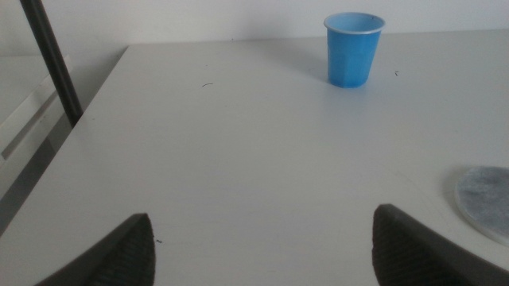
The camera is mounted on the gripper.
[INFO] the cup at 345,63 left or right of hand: right
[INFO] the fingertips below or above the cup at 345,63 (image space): below
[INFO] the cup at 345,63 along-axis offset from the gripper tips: 350 millimeters
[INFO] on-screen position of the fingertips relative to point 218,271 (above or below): above
